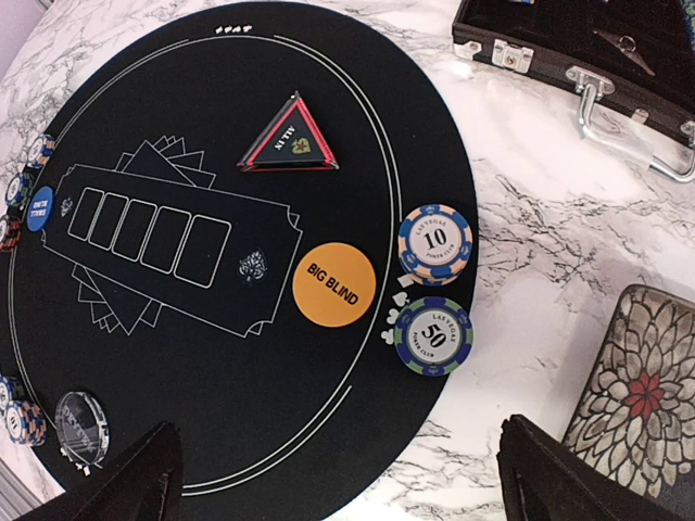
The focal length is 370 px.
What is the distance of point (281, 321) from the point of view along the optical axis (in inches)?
8.62

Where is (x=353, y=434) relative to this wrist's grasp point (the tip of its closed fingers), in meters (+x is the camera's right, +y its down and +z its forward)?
(0.007, 0.047, 0.101)

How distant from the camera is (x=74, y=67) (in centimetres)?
36.1

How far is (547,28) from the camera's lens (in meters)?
0.205

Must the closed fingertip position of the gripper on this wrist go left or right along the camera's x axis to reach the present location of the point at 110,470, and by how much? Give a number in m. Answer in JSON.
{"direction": "left", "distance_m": 0.052}

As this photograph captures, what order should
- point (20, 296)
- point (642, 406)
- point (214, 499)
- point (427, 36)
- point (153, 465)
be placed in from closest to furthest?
point (153, 465) → point (642, 406) → point (214, 499) → point (427, 36) → point (20, 296)

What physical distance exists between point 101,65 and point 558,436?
21.68 inches

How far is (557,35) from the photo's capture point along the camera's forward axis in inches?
7.93

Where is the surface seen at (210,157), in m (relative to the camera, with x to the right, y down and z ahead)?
(-0.095, -0.074, 0.260)

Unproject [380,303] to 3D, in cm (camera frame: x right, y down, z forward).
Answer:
(2.4, 2.6, 20.9)

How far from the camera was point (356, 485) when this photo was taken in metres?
0.187

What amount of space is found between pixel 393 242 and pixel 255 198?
96 millimetres

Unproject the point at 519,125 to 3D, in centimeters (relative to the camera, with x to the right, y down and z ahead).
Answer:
(12.0, -8.8, 21.9)

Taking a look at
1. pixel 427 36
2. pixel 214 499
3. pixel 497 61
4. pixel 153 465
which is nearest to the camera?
pixel 153 465

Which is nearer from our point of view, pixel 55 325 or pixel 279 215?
pixel 279 215

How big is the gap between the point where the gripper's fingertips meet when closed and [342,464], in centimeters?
11.8

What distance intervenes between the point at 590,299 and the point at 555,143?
0.337 feet

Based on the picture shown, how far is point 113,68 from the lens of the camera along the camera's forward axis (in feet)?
1.078

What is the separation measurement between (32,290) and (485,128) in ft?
1.361

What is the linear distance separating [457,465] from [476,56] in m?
0.266

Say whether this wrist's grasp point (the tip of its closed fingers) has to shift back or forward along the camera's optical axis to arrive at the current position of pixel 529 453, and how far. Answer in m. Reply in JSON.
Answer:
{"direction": "back", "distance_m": 0.017}

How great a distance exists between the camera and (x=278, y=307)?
221 mm

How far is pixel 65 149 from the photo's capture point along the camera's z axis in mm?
313

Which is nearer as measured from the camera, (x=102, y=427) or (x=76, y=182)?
(x=102, y=427)

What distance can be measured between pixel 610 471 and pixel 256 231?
265mm

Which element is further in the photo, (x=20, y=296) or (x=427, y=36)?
(x=20, y=296)

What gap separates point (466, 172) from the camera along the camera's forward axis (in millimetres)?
217
